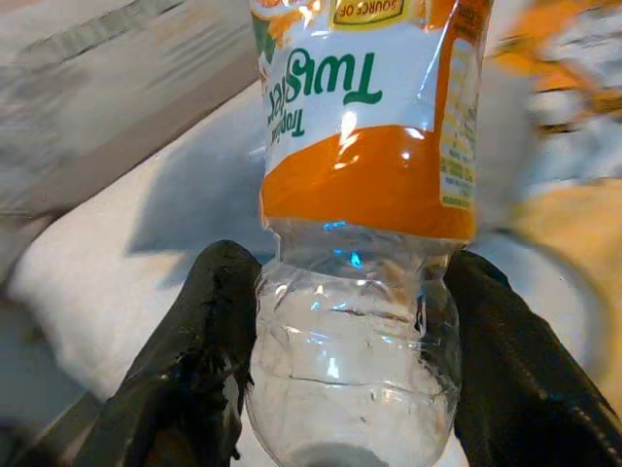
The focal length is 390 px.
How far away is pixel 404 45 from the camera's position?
66 mm

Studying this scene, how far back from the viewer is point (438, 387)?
0.073 metres

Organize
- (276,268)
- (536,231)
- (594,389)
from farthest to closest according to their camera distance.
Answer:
(536,231)
(276,268)
(594,389)

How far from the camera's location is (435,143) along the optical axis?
6.6 cm

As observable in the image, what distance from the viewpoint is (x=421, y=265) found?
0.068 meters

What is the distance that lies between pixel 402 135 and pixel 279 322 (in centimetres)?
3.9

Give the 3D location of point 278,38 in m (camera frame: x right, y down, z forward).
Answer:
(-0.006, -0.037, 0.076)

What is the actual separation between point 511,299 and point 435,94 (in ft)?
0.127

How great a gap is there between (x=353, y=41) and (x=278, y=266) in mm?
44

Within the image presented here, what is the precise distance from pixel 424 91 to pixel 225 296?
0.050m

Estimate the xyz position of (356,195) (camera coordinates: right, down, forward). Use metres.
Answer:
(0.008, -0.006, 0.064)

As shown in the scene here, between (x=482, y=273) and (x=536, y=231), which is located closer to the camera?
(x=482, y=273)

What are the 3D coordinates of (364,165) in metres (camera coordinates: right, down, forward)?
(0.009, -0.011, 0.065)

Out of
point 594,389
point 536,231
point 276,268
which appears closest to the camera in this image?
point 594,389

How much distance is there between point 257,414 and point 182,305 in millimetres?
28

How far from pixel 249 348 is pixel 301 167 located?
37 mm

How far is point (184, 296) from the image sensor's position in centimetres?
7.5

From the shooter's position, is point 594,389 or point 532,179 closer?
point 594,389

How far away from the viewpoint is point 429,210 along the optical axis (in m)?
0.066

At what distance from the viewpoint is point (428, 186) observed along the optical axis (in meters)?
0.066

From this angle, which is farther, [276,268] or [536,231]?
[536,231]

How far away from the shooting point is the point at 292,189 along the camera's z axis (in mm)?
70

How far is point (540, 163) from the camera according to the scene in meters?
0.335
